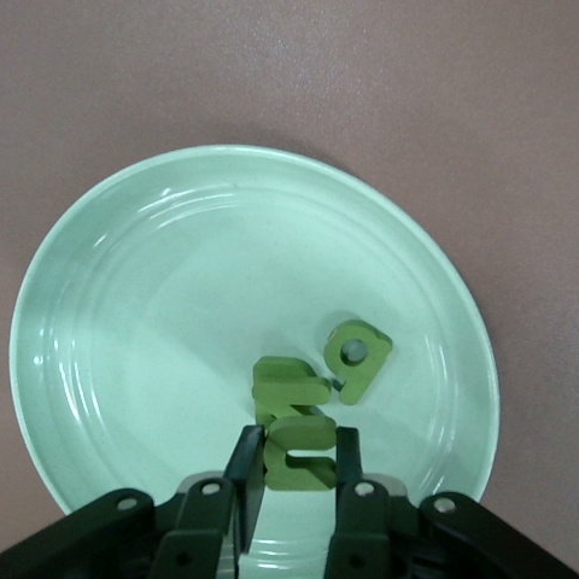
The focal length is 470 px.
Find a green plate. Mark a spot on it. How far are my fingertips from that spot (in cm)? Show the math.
Where the fingertips would meet: pixel (299, 471), depth ≈ 16.4 cm
Green plate: pixel (208, 259), depth ≈ 19.6 cm
Forward = object depth − fingertip depth = 19.6 − 16.4 = 3.2 cm
Right of the fingertips ≈ -4.0 cm
Down from the fingertips ≈ -7.7 cm
Total distance = √(forward² + right² + down²) = √(3.2² + (-4.0)² + (-7.7)²) = 9.2 cm
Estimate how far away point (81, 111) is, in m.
0.195
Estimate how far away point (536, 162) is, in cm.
17.3
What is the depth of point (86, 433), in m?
0.216
